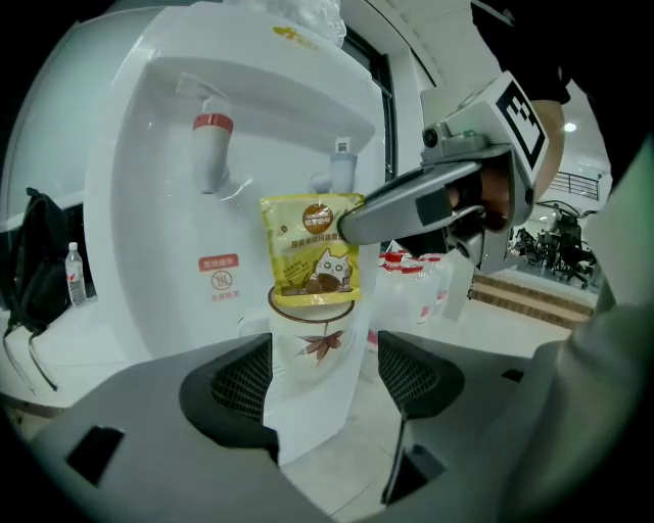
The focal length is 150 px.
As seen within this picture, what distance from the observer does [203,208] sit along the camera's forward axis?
11.1 centimetres

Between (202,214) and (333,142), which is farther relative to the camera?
(333,142)

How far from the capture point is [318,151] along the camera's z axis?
0.161 m

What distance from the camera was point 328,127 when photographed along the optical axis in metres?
0.155

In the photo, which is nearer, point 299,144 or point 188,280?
point 188,280

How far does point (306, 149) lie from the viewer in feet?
0.501

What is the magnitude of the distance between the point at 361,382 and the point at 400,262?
2.028 ft

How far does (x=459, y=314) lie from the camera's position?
0.915 m

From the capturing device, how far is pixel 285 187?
0.503ft

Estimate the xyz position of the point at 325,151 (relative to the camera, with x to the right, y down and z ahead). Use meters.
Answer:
(-0.003, -0.133, 0.166)

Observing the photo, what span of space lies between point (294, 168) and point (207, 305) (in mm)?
176

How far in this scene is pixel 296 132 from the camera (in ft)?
0.458

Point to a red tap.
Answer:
[209,148]

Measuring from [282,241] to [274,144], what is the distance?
10.8 centimetres

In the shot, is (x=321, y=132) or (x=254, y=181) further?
(x=321, y=132)

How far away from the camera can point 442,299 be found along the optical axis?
898 mm

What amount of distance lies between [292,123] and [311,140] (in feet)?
0.094

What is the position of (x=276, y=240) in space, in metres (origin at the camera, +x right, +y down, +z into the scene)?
(-0.040, -0.015, 0.115)
